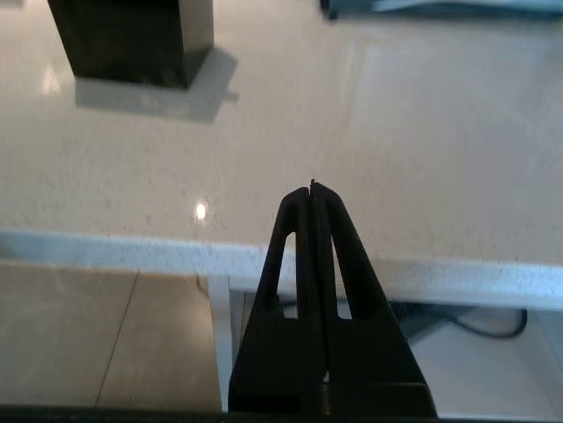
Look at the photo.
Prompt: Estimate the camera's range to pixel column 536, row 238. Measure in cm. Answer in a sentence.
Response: Pixel column 536, row 238 is at a depth of 28.5 cm.

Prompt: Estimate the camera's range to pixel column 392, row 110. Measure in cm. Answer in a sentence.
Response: Pixel column 392, row 110 is at a depth of 37.7 cm.

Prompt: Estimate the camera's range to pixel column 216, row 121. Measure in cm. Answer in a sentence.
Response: Pixel column 216, row 121 is at a depth of 34.2 cm.

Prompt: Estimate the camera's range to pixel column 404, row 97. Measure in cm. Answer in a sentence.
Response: Pixel column 404, row 97 is at a depth of 39.5 cm.

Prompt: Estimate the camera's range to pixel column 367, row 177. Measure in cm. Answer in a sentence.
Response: Pixel column 367, row 177 is at a depth of 31.2 cm.

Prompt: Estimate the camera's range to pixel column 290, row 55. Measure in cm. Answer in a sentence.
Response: Pixel column 290, row 55 is at a depth of 43.4 cm.

